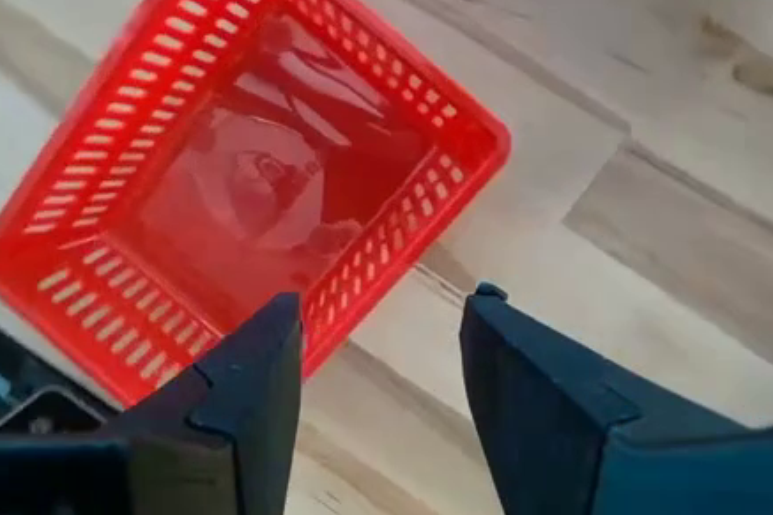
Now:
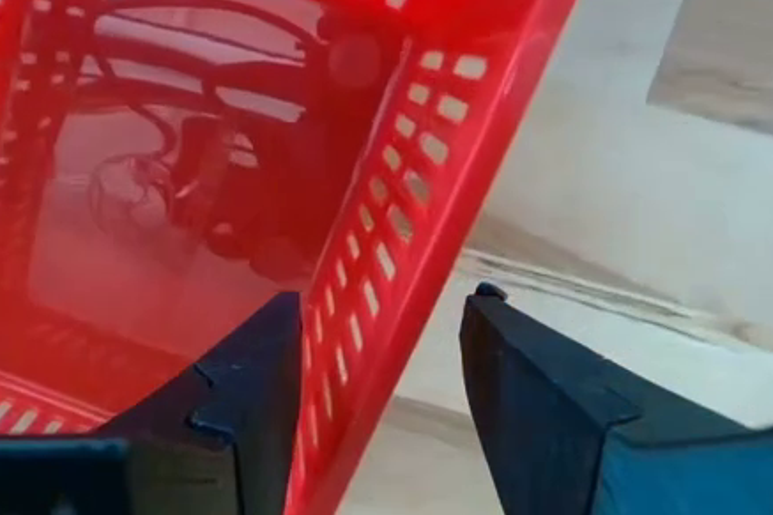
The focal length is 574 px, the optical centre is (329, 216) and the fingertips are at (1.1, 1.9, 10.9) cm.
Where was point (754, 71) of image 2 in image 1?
[626, 227]
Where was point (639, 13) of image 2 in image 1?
[571, 173]
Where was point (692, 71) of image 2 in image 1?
[591, 215]
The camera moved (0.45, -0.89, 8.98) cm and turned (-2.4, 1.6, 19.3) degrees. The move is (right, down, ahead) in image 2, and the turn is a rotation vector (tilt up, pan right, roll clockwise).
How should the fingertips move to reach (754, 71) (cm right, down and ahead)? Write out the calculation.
In image 1: (626, 227)
Lens distortion: small
With the camera's turn undone = (626, 227) rotated by (2.4, -1.6, -19.3) degrees = (590, 108)
Parallax in x = 590 - 754 = -164 px
Pixels from centre = 590 - 329 = 261 px
Depth = (focal length * move right - pixels from centre * move ahead) / parallax = (574 * 0.45 - 261 * 8.98) / (-164) = (258.3 - 2343.78) / (-164) = -2085.48 / (-164) = 12.7 cm
Right of the camera = (x - centre x) * depth / focal length = (754 - 329) * 12.7 / 574 = 9.4 cm
Down from the camera = (y - centre y) * depth / focal length = (71 - 216) * 12.7 / 574 = -3.2 cm
Offset = (right, down, depth) - fingertips = (9.4, -3.2, 12.7) - (1.1, 1.9, 10.9) = (8.3, -5.1, 1.8) cm
If I closed now, would that point be between the fingertips? no
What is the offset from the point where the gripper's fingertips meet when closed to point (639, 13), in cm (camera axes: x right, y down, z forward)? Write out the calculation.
In image 1: (571, 173)
Lens distortion: small
With the camera's turn undone = (571, 173) rotated by (2.4, -1.6, -19.3) degrees = (523, 75)
Parallax in x = 523 - 639 = -116 px
Pixels from centre = 523 - 329 = 194 px
Depth = (focal length * move right - pixels from centre * move ahead) / parallax = (574 * 0.45 - 194 * 8.98) / (-116) = (258.3 - 1742.12) / (-116) = -1483.82 / (-116) = 12.8 cm
Right of the camera = (x - centre x) * depth / focal length = (639 - 329) * 12.8 / 574 = 6.9 cm
Down from the camera = (y - centre y) * depth / focal length = (13 - 216) * 12.8 / 574 = -4.5 cm
Offset = (right, down, depth) - fingertips = (6.9, -4.5, 12.8) - (1.1, 1.9, 10.9) = (5.8, -6.4, 1.9) cm
If I closed now, would that point be between the fingertips? no
